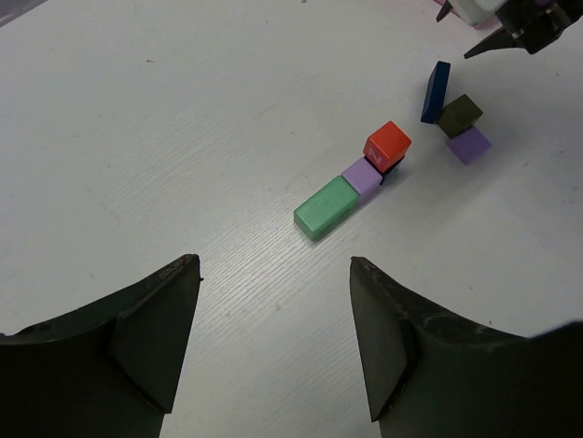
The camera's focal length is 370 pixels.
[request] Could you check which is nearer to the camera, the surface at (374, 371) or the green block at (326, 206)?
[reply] the surface at (374, 371)
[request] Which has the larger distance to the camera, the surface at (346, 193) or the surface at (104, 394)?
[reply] the surface at (346, 193)
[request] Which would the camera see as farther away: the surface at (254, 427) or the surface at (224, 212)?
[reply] the surface at (224, 212)
